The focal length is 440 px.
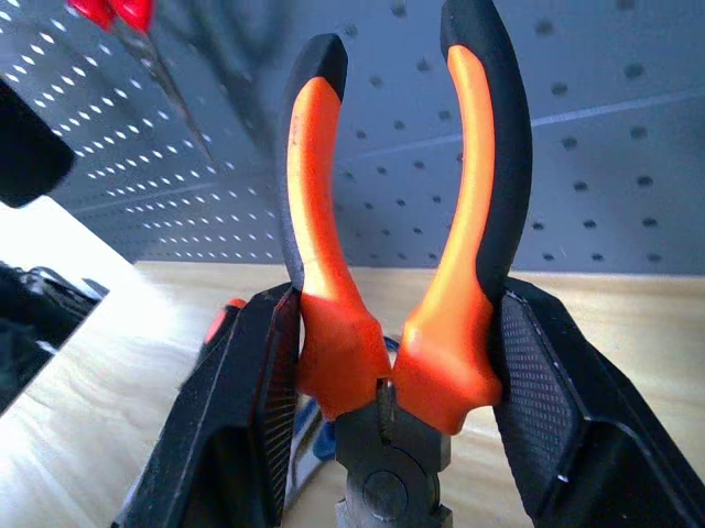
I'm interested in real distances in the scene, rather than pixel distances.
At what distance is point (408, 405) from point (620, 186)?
0.169 meters

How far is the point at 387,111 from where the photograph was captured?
0.715 feet

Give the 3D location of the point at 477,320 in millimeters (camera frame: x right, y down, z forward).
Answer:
(24, 11, 80)

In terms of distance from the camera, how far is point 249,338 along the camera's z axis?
0.244 ft

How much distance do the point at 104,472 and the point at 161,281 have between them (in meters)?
0.235

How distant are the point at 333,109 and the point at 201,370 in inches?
2.56

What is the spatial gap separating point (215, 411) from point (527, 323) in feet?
0.171

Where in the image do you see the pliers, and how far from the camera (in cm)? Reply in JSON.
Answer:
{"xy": [329, 331], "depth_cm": 8.5}

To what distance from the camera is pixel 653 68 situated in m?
0.152

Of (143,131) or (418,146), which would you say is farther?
(143,131)

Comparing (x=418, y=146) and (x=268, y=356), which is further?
(x=418, y=146)

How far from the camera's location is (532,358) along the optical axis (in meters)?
0.071

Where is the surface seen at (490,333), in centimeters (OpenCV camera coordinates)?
(2.8, 1.4, 8.4)

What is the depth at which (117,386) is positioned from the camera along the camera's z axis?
0.421m

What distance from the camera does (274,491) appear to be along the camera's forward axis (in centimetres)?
6.7

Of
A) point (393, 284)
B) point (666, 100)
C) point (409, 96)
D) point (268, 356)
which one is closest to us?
point (268, 356)

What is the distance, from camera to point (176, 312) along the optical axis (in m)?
0.453

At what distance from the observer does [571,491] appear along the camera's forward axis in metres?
0.064
